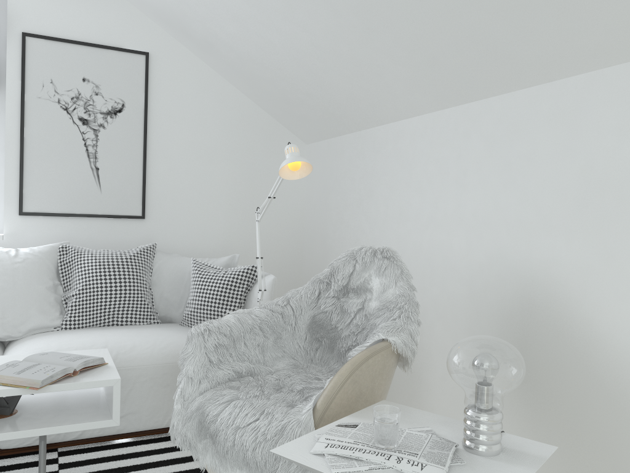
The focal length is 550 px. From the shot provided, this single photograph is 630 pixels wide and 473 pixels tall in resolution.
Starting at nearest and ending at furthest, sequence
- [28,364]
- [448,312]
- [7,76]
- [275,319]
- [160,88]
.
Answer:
[28,364], [275,319], [448,312], [7,76], [160,88]

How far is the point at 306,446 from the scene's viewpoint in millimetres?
1320

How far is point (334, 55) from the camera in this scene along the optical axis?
8.97 ft

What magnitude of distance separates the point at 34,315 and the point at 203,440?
4.74 ft

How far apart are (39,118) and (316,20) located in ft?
5.99

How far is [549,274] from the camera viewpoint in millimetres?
2074

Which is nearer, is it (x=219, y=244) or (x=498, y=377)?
(x=498, y=377)

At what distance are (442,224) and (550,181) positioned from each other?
0.65 m

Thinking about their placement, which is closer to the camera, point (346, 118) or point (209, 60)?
point (346, 118)

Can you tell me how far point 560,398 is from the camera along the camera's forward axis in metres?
2.02

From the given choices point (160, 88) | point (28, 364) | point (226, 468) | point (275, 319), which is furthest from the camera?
point (160, 88)

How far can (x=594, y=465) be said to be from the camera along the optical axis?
6.21 feet

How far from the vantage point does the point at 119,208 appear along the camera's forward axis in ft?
11.4

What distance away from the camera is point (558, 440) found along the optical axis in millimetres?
2025

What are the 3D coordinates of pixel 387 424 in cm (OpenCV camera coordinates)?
(17, 44, 128)

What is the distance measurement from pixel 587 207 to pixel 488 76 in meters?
0.69

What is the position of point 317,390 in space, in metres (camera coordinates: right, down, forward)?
(0.01, 0.51, 1.83)

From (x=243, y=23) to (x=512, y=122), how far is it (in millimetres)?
1530

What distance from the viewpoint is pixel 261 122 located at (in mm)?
3880

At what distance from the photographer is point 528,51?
6.57 ft

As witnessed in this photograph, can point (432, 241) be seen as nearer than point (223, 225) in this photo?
Yes

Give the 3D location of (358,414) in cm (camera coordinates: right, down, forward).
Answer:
(13, 51, 156)

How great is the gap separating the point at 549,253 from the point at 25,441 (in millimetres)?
2297
